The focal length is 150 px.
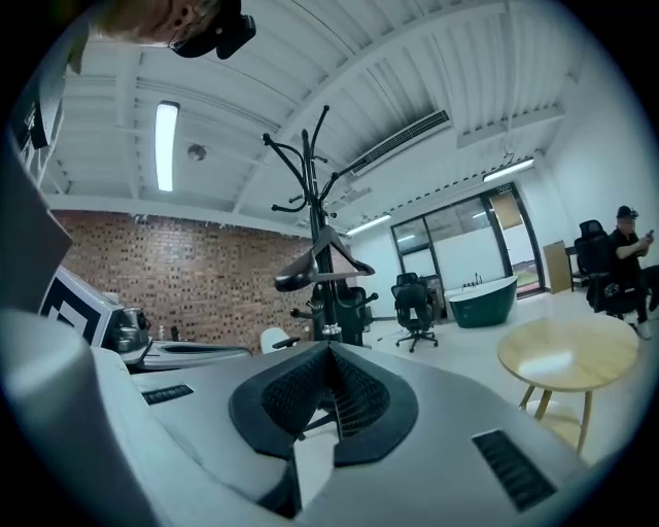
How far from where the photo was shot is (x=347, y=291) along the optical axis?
7.413 ft

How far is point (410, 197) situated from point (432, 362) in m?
6.608

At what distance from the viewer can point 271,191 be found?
16.285 feet

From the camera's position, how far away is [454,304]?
4376 millimetres

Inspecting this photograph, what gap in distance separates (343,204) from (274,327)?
5.324 meters

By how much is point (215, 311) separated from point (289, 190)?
14.674ft

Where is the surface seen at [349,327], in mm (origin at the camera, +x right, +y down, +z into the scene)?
(409, 1032, 2139)

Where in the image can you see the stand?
(311, 186)

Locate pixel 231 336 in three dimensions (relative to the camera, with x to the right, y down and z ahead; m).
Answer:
(-2.606, 2.287, 3.867)

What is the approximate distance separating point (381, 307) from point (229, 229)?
27.061 feet

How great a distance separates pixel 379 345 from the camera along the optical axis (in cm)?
491.5

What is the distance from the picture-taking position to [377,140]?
3454 mm

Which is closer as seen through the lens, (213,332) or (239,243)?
(213,332)

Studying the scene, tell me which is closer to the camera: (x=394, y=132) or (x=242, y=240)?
(x=394, y=132)

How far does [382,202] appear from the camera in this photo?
6.716 meters

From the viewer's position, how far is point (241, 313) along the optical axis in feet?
14.183

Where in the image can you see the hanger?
(320, 262)

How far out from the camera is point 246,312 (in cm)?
444.7

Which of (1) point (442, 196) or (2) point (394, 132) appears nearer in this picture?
(2) point (394, 132)
